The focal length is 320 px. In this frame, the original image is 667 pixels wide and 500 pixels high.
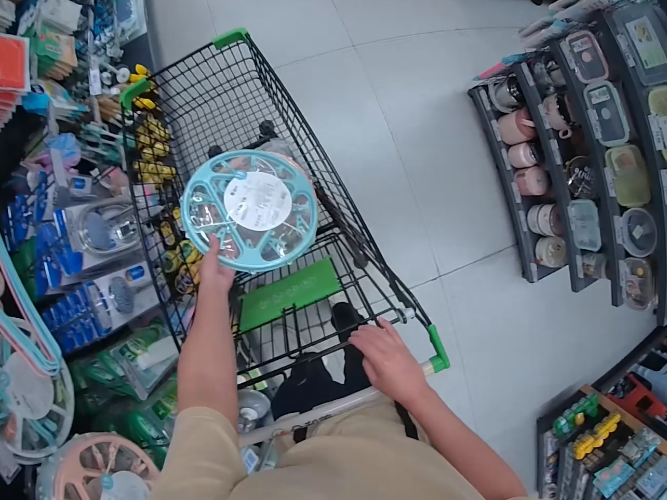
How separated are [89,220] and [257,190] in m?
0.453

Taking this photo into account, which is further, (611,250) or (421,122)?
(421,122)

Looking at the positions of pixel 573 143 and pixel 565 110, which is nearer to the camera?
pixel 565 110

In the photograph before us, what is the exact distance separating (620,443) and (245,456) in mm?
2104

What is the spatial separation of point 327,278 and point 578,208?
1.030 metres

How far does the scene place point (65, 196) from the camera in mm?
680

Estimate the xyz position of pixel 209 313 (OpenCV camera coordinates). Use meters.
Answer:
(-0.215, 0.107, 0.514)

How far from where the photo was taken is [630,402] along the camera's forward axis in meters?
1.291

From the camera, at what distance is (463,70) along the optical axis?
1.335 meters

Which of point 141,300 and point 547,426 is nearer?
point 141,300

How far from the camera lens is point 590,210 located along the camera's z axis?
36.08 inches

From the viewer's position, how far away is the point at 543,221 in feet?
3.995

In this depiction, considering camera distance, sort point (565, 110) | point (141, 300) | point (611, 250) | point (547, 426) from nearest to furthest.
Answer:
point (141, 300), point (611, 250), point (565, 110), point (547, 426)

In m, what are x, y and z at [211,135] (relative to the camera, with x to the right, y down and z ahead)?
(-0.383, -0.363, 0.910)

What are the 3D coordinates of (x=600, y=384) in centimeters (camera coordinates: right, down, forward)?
(213.3, 103.3, 170.3)

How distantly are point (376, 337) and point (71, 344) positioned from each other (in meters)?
0.773

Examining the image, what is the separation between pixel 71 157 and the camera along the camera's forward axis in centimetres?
69.6

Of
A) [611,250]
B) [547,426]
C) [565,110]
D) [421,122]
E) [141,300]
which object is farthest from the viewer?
[547,426]

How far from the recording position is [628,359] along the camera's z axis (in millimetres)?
1712

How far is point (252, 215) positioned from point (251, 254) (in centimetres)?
9.6

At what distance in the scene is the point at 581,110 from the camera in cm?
75.2

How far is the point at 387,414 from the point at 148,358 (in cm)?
63.5

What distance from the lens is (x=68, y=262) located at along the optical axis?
0.557 metres
